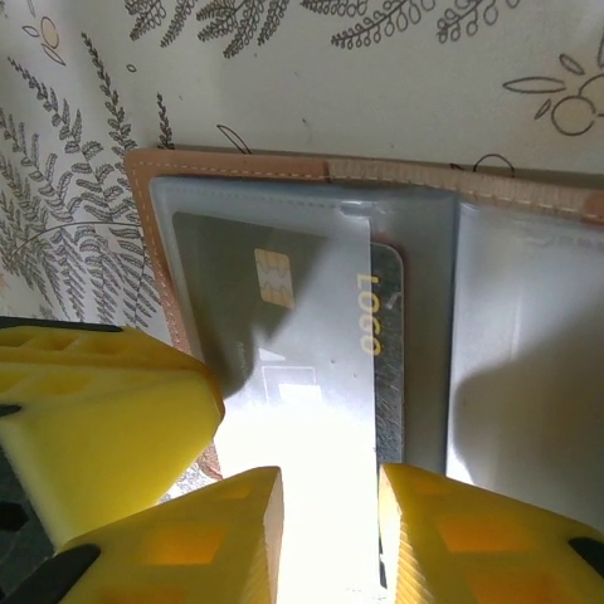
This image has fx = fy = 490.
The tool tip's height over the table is 0.019 m.
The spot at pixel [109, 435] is 0.041 m above the table.
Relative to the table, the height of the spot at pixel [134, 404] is 0.035 m.
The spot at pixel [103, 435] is 0.042 m above the table.
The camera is 0.072 m above the table.
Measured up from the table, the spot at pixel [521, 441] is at 0.000 m.
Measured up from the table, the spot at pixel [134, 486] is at 0.041 m.
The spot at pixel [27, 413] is 0.051 m above the table.
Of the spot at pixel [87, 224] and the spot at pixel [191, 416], the spot at pixel [87, 224] is lower.
